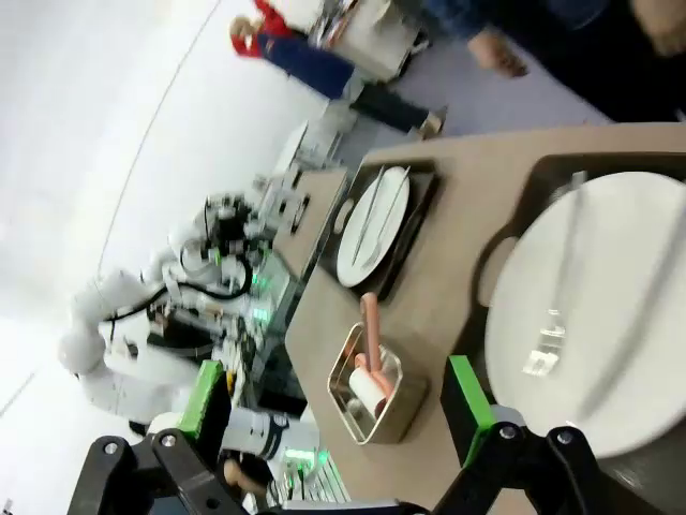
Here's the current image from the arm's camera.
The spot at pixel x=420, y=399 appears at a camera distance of 47.3cm.
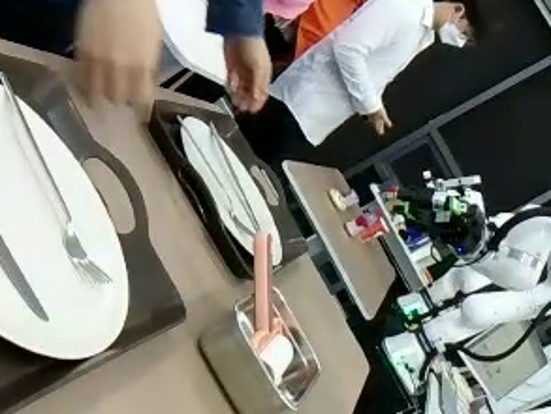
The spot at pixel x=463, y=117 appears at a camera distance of 506.6cm.
